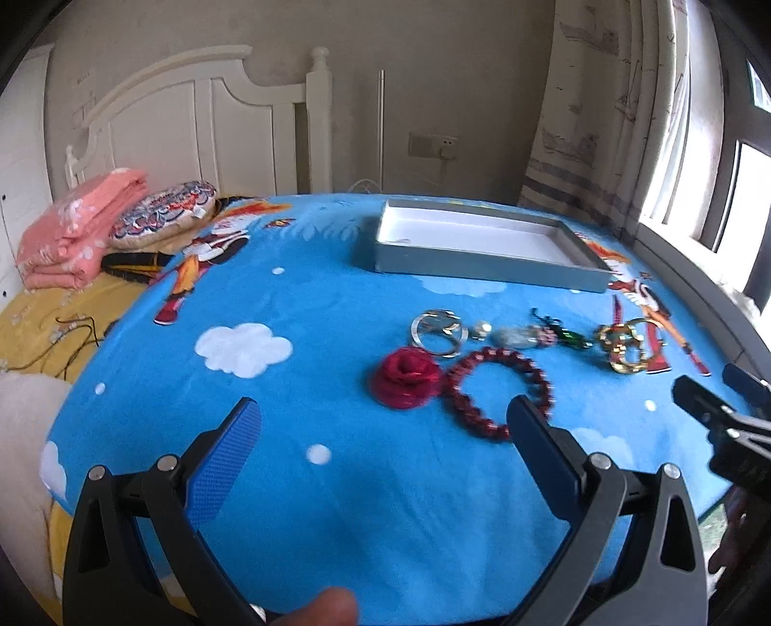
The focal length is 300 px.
Would turning the camera right swing it away from or toward the white headboard at (203,121)? Away from
Should the camera pan right to bring the white headboard at (203,121) to the centre of the shot? No
Which way should I slide the picture under the crop box to centre the patterned pillow at (164,215), left or right? Right
